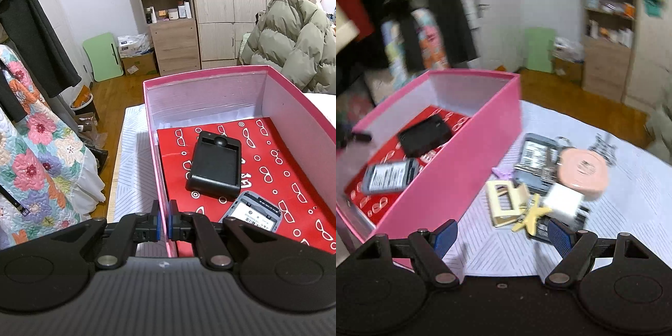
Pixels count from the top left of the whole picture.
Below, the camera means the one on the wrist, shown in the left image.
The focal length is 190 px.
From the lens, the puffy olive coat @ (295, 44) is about 649 millimetres away.
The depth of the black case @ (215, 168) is 222 millimetres.
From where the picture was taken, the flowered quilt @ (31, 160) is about 572 millimetres away.
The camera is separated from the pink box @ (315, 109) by 171 millimetres.
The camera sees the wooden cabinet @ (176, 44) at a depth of 1626 millimetres.
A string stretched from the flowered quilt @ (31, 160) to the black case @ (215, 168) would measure 652 millimetres.
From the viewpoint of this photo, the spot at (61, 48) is 582 millimetres away.
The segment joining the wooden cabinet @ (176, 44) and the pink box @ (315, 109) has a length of 1859 millimetres.
